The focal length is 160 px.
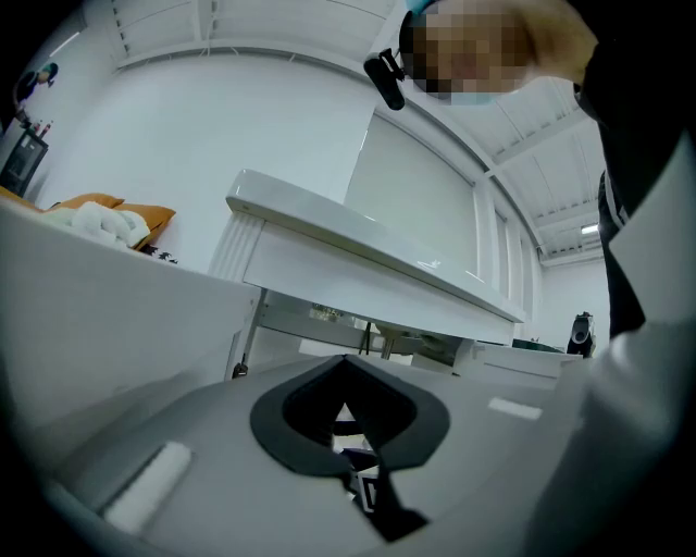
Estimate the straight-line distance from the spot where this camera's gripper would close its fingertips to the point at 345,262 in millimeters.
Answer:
153

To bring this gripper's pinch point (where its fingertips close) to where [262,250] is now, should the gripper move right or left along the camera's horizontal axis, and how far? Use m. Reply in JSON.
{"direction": "left", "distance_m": 0.117}

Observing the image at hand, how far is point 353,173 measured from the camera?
82.4 cm

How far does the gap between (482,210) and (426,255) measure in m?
2.160

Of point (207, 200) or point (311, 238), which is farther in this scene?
point (207, 200)

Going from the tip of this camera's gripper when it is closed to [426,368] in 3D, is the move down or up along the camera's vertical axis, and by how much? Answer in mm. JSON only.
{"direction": "down", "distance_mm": 266}

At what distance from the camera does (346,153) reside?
807 millimetres

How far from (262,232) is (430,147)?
1.989 meters

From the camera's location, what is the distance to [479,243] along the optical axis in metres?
1.492

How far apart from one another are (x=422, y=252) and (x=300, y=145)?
2.891ft

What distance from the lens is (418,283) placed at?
11.44 inches

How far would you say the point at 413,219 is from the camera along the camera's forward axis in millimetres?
1132

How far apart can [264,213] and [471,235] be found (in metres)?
1.909

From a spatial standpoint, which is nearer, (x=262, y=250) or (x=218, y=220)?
(x=262, y=250)

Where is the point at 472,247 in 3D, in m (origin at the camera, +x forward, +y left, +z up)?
(1.410, -1.315, 0.278)

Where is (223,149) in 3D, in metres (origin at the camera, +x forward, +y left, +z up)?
(0.595, 0.607, 0.634)

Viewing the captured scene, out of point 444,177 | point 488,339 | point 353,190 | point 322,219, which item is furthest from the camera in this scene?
point 444,177

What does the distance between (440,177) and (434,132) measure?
1.929 ft

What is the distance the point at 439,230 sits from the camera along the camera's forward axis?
1229 mm

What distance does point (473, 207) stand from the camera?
4.955 ft

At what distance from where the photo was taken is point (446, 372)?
406mm

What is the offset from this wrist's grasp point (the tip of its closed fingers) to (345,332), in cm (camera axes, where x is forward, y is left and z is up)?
(55.5, 0.1, -18.9)

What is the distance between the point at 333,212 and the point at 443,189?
163.3 cm

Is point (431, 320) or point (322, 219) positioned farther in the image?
point (431, 320)

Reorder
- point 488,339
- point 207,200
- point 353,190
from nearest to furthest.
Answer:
1. point 488,339
2. point 207,200
3. point 353,190

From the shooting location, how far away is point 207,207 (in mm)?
569

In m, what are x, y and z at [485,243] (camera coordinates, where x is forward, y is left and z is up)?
(1.471, -1.576, 0.351)
